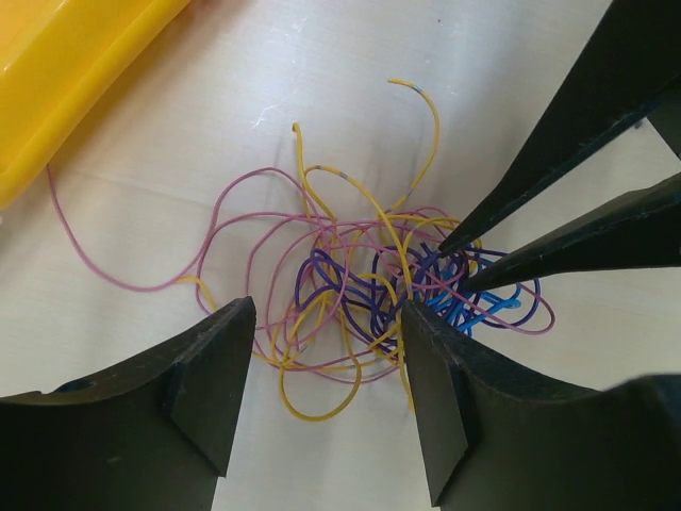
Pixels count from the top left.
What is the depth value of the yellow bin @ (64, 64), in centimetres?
Approximately 14.1 cm.

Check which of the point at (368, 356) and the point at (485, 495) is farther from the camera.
The point at (368, 356) is farther.

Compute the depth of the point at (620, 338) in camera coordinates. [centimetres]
About 22.7 cm from the camera.

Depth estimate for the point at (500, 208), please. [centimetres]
12.6 cm or so.

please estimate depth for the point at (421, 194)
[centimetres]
The camera is 20.4 cm from the point at (421, 194).

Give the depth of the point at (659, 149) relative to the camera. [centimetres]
That's 22.1 cm.

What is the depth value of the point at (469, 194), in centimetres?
Maybe 20.7 cm.

